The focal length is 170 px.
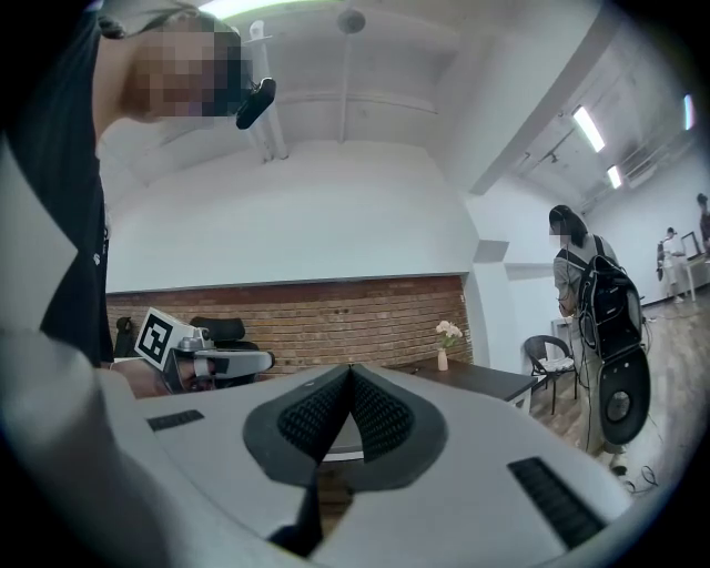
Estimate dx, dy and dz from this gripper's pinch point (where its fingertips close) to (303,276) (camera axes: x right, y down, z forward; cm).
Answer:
(-34.6, -9.6, 105.5)

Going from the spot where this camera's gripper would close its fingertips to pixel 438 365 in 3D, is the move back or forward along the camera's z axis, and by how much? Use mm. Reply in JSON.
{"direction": "forward", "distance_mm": 802}

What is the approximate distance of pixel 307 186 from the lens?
4.504 feet

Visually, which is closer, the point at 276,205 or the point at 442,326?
the point at 442,326

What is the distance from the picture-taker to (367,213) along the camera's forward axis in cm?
133.1

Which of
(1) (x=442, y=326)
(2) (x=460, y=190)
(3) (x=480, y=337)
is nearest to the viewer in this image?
(1) (x=442, y=326)

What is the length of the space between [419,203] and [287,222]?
118.0cm

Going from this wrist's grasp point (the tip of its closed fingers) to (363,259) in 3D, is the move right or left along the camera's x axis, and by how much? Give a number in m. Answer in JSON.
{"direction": "right", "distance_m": 0.083}

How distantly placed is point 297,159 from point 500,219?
2.080 m

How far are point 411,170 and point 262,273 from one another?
5.729 ft

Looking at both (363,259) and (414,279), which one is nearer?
(363,259)

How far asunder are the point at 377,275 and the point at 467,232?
867 millimetres

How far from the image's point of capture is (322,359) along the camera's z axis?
1149mm

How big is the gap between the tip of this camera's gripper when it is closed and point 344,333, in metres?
1.152

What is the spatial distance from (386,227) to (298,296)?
0.887 meters

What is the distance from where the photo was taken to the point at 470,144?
1.041 metres

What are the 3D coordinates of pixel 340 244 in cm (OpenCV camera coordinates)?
(-9.8, -29.0, 124.1)

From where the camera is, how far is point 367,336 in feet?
3.989

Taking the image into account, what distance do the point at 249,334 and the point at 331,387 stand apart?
1380 mm

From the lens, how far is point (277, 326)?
3.902ft

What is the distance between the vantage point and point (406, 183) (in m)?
1.460

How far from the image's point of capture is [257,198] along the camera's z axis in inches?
51.82

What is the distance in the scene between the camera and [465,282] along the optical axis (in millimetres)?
1322

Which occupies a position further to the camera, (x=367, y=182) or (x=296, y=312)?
(x=367, y=182)

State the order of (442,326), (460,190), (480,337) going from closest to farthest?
(442,326) → (480,337) → (460,190)

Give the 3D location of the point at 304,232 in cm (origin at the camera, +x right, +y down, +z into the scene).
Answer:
(-37.9, -39.5, 125.1)

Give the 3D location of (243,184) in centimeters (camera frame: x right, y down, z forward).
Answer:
(-109.2, -98.1, 135.4)
